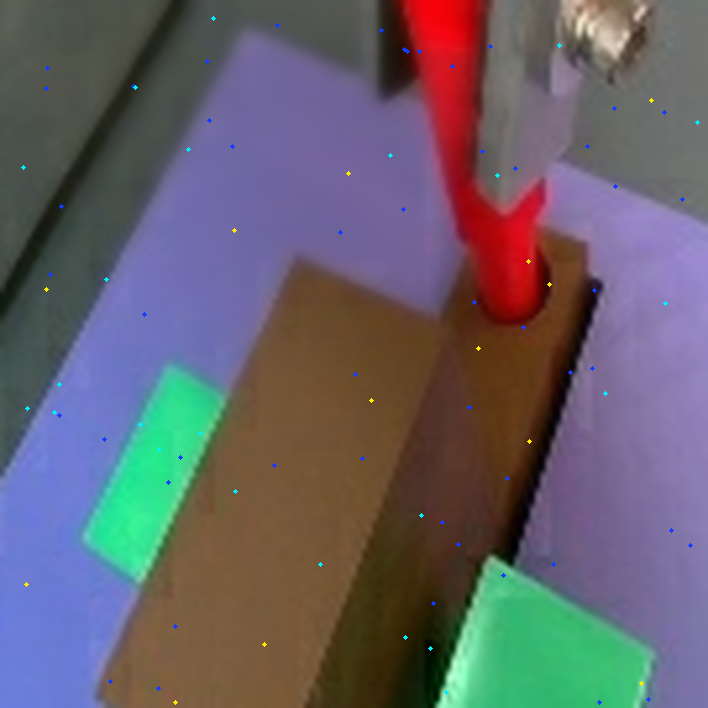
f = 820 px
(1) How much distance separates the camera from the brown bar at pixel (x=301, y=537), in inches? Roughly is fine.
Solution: 5 in
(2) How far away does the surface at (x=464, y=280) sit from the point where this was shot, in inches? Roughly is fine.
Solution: 8 in
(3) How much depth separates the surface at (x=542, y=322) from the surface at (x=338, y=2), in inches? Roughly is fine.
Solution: 6 in
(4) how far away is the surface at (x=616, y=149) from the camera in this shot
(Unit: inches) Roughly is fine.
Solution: 12 in
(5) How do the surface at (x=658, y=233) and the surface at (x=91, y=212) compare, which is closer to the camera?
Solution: The surface at (x=658, y=233)
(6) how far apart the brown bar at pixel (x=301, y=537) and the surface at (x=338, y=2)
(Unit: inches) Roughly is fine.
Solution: 10 in
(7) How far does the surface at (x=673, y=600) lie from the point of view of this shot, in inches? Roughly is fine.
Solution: 7 in
